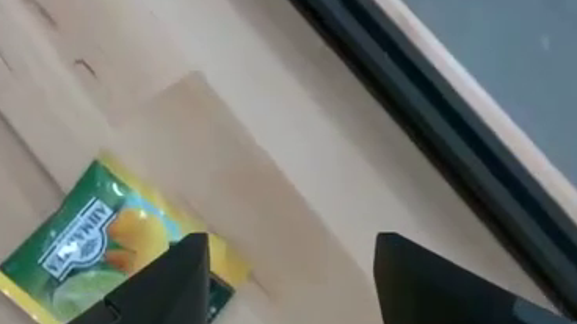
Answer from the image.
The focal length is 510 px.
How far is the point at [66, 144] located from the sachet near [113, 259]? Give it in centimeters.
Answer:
5.1 centimeters
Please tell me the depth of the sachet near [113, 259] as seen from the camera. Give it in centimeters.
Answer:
19.0 centimeters
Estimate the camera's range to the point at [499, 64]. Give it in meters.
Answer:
1.178 meters
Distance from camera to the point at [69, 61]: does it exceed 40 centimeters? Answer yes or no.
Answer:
No
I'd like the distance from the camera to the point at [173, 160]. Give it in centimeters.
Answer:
20.6 centimeters
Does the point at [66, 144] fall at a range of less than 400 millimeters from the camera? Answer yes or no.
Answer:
Yes
